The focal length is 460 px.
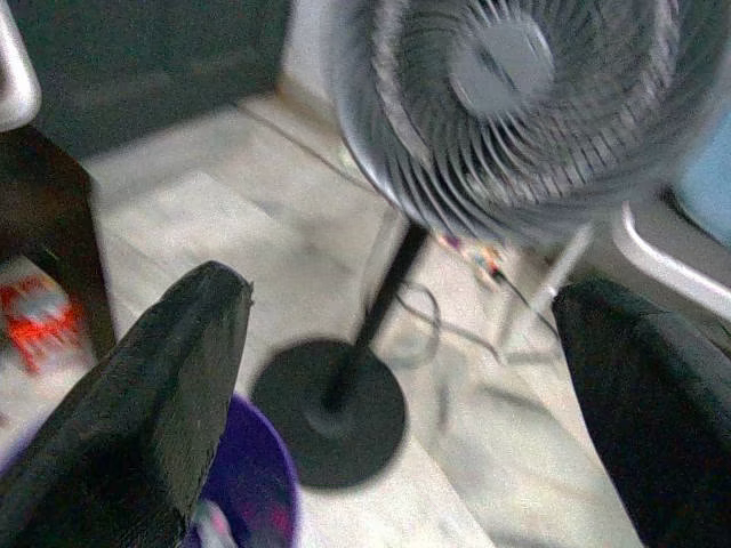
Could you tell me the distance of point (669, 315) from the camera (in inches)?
2.95

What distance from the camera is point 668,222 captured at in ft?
2.760

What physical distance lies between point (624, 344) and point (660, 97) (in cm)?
27.3

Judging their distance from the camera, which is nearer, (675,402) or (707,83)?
(675,402)

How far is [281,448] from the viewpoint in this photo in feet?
1.535

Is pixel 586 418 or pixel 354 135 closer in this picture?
pixel 586 418

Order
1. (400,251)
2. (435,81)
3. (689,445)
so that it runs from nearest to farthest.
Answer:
1. (689,445)
2. (435,81)
3. (400,251)

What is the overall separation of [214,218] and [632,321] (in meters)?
1.027

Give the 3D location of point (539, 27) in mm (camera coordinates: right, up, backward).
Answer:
(108, 150, -284)

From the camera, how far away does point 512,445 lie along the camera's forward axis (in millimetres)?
861

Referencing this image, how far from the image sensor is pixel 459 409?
2.899 ft

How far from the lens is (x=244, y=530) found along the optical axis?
59.1 cm

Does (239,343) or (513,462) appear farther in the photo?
(513,462)

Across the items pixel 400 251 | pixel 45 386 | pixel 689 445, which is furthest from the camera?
pixel 45 386

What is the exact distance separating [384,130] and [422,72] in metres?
0.051

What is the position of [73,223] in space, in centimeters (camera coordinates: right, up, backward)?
(-28.8, 4.7, -45.9)

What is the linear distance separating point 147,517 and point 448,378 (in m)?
0.897

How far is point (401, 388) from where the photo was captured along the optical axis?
0.859 m

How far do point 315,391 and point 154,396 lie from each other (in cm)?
78.8

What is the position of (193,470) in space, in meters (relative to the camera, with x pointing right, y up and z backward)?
(-0.028, -0.033, -0.075)

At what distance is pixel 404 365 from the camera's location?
3.000ft

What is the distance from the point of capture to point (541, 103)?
30.1cm
